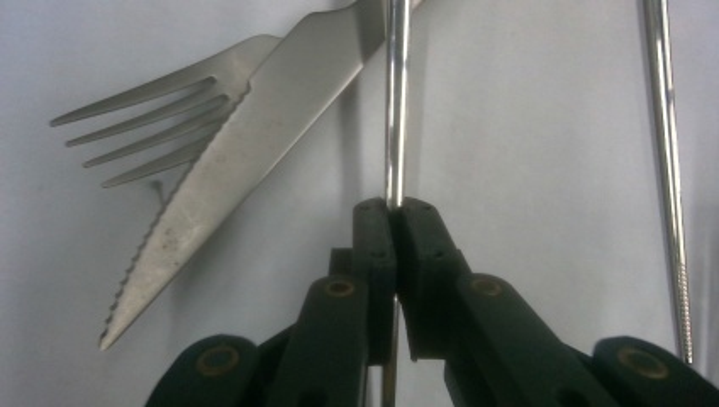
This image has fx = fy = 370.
Distance of the serrated knife at (221, 161) from camera < 5 centimeters? (yes/no)
no
What's the z-distance of the fork at (233, 68) from the camera?
10.4 centimeters
Guess how far the surface at (333, 68) is from the lens.
10.0 centimeters
